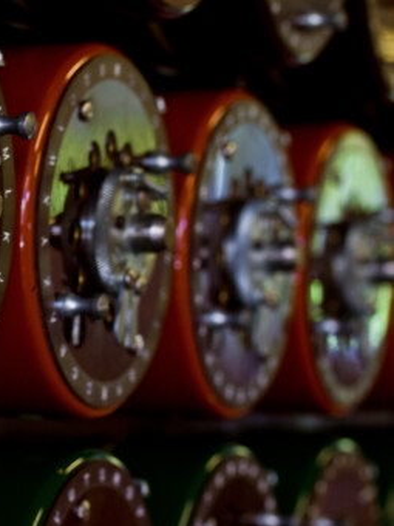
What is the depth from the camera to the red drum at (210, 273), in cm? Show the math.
Opposite edges: (239, 90), (204, 409)
Actual size across the view ≈ 12.0 cm
Size in the image = √((239 − 204)² + (409 − 90)²) = 321 px
Focal length ≈ 2290 px
Depth = focal length × actual size / size in the image = 2290 × 12.0 / 321 = 85.6 cm
